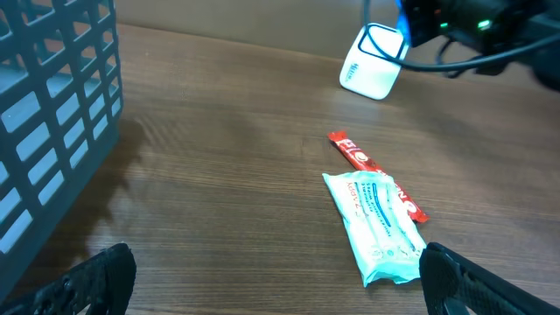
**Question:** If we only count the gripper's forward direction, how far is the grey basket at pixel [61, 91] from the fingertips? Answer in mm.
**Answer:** 120

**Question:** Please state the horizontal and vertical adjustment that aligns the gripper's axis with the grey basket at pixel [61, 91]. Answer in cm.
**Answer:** left: 14.8 / up: 2.9

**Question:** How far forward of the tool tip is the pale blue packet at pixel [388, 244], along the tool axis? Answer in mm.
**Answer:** 123

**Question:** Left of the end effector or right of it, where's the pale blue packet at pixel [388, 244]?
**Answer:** right

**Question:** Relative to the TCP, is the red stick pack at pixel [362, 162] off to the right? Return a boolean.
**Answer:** true

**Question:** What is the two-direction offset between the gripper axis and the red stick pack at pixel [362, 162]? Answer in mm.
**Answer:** right: 100 / down: 86

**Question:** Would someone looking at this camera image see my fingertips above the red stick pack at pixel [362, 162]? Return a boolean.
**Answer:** false

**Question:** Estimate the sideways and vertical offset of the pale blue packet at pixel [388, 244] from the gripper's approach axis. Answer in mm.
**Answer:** right: 96 / down: 108

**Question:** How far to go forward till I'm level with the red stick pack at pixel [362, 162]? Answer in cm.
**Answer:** 24.2

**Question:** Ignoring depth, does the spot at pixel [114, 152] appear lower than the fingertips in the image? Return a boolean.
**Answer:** false

